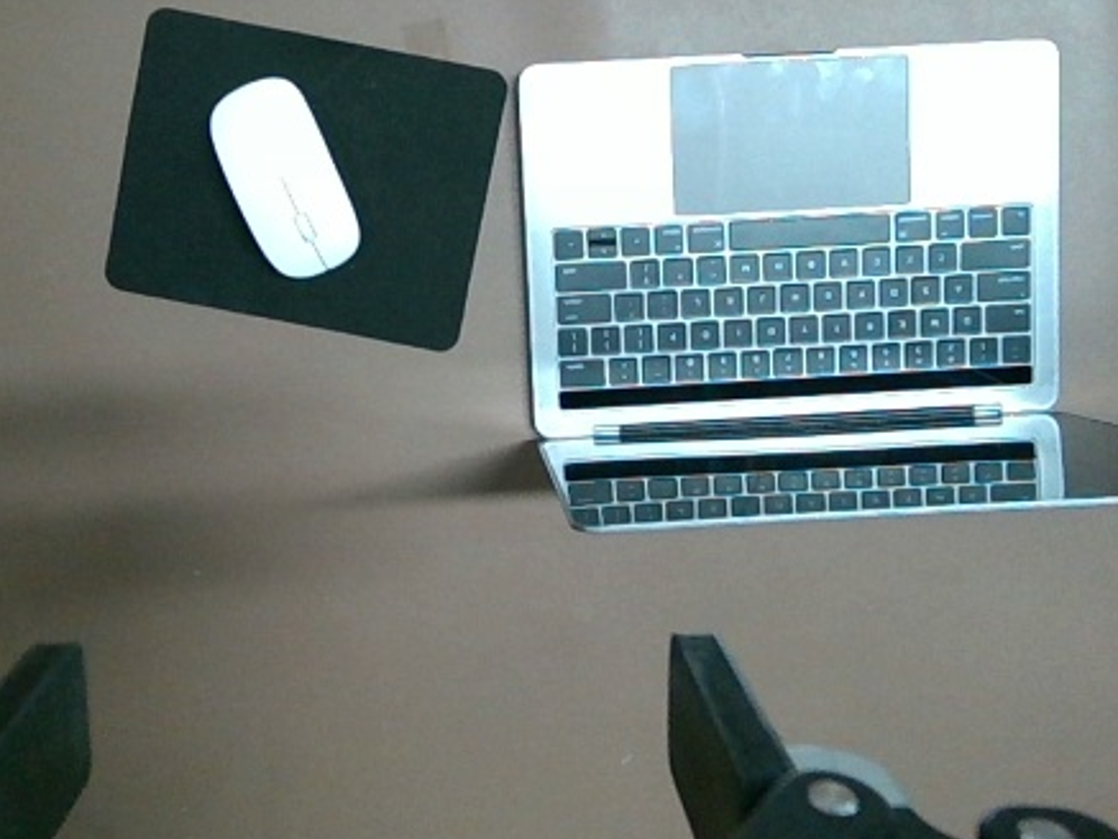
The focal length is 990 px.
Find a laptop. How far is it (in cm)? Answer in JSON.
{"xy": [791, 251], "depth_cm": 56.0}
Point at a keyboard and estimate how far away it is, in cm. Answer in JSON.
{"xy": [822, 303], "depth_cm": 56.2}
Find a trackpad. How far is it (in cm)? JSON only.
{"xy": [771, 134], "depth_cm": 55.5}
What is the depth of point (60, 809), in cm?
14.0
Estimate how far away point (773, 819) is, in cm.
10.2
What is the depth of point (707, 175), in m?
0.56
